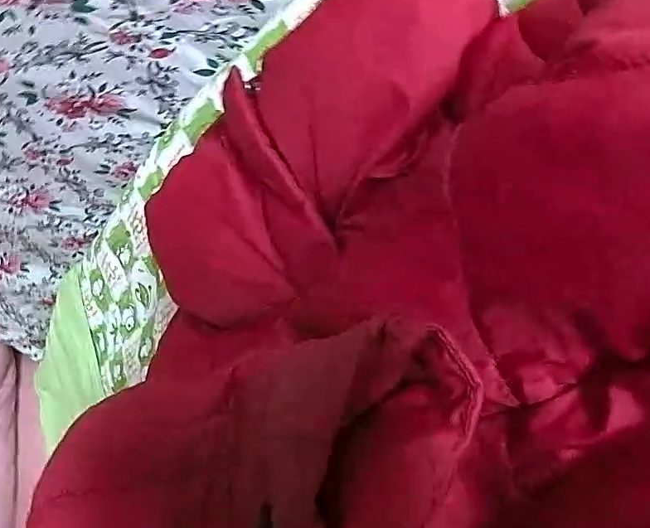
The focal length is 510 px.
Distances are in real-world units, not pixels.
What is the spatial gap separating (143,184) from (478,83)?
1.023 feet

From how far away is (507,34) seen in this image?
17.7 centimetres

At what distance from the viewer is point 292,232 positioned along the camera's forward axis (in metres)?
0.242

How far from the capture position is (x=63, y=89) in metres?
0.344

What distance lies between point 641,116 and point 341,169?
14.4cm

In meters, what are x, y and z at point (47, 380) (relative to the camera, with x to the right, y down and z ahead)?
(-0.418, 0.157, 0.672)

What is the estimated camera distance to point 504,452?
4.74 inches

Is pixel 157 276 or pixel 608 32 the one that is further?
pixel 157 276

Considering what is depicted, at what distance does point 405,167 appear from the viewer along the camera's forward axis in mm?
199

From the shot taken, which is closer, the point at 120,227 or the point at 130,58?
the point at 130,58

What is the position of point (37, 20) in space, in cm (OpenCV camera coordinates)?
(-19.3, -18.4, 28.9)

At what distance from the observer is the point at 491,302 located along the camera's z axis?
11.5cm

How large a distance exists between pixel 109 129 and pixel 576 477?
407mm

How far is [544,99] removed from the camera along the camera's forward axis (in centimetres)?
8.9

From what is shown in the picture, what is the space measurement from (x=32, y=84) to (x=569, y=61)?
14.82 inches

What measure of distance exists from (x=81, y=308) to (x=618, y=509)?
0.557 metres

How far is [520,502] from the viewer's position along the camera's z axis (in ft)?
0.368

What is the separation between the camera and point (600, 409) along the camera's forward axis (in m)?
0.103

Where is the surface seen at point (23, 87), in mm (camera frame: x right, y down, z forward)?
(-227, -152, 332)

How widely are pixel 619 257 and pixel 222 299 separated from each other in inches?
8.82

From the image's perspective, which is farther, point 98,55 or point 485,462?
point 98,55

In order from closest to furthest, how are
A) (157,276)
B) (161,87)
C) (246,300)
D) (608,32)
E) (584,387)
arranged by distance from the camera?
1. (608,32)
2. (584,387)
3. (246,300)
4. (161,87)
5. (157,276)

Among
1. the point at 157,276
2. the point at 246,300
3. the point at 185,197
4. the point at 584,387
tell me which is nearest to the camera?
the point at 584,387
